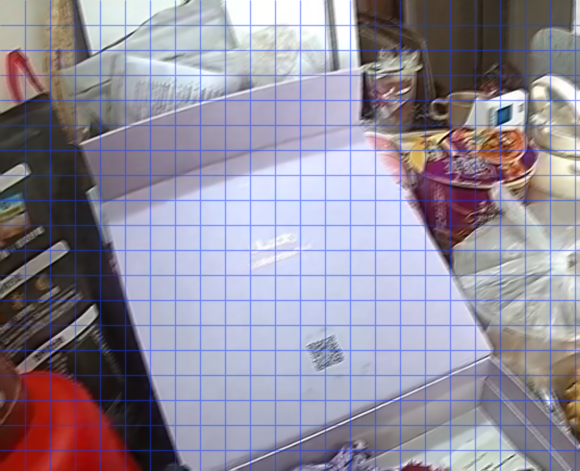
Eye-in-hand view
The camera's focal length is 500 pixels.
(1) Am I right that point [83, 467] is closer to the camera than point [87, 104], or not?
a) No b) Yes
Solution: b
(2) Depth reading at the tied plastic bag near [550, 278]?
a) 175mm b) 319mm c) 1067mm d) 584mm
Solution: b
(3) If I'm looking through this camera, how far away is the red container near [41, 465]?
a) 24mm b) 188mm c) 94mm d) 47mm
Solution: b
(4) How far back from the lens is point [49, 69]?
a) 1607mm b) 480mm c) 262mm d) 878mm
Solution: b
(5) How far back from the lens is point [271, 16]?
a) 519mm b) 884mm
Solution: b
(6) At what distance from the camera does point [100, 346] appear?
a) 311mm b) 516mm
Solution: a
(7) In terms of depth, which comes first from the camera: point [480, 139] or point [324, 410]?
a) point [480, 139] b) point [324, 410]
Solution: b
